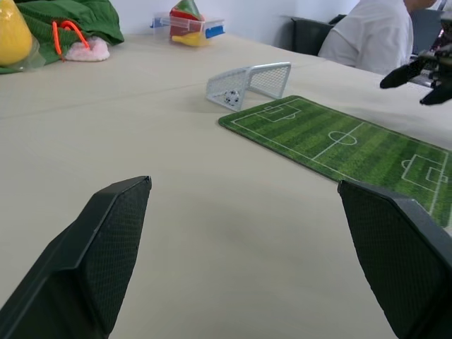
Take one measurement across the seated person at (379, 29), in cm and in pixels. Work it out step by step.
Real size ≈ 28.4 cm
Edge pixels: (347, 15), (412, 44)
Apparent size = √((412 − 347)² + (44 − 15)²) = 71 px
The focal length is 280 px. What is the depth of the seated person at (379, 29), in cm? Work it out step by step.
Depth = focal length × real size ÷ apparent size = 280 × 28.4 ÷ 71 = 112.0 cm
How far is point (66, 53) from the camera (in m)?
0.444
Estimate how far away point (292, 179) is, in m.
0.244
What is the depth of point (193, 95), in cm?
39.0
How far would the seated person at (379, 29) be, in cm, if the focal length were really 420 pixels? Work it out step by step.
Depth = focal length × real size ÷ apparent size = 420 × 28.4 ÷ 71 = 168.0 cm
